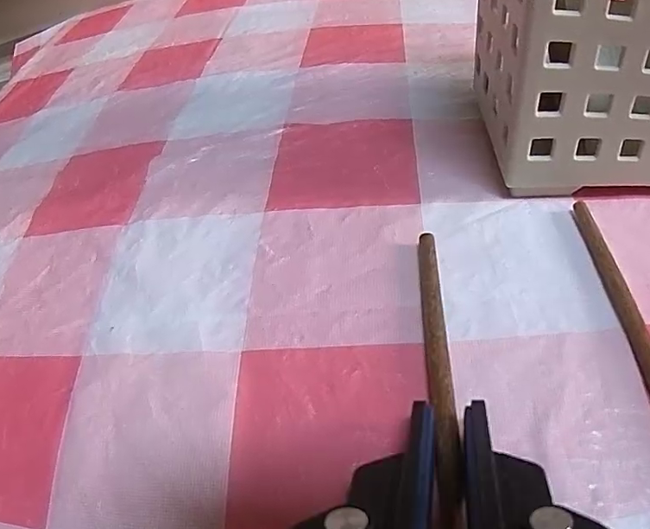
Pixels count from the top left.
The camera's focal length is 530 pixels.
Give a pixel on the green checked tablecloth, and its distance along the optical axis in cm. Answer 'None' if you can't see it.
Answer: None
